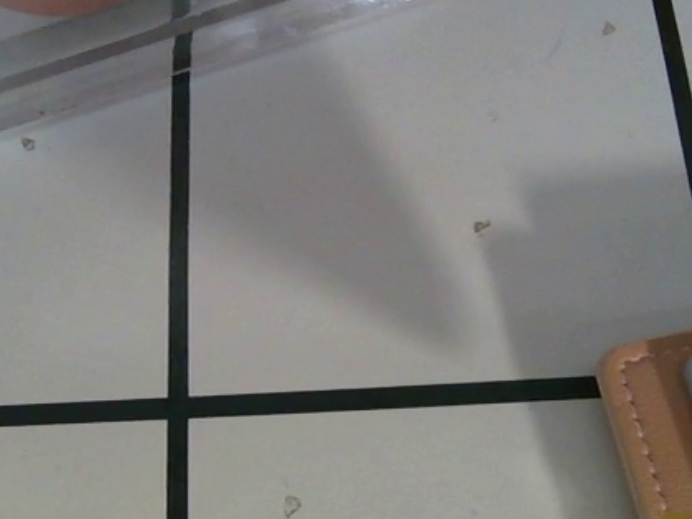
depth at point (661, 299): 12.0 centimetres
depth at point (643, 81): 13.4 centimetres
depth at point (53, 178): 13.1 centimetres
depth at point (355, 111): 13.4 centimetres
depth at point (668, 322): 11.9 centimetres
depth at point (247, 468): 11.3 centimetres
